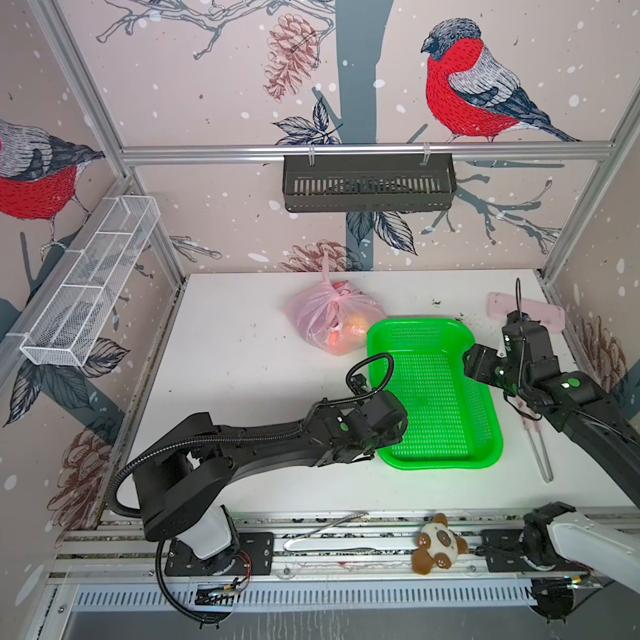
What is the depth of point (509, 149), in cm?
94.9
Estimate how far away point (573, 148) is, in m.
0.96
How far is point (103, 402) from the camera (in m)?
0.91
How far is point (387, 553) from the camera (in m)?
0.75
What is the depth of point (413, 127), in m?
0.95
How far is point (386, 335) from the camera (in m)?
0.99
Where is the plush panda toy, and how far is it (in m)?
(438, 544), 0.729 m
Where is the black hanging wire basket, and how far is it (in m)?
(311, 183), 0.974 m
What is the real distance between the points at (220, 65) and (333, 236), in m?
0.53
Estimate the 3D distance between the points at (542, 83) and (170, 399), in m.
1.16
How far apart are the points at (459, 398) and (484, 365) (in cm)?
26.5
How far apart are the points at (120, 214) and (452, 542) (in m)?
1.02
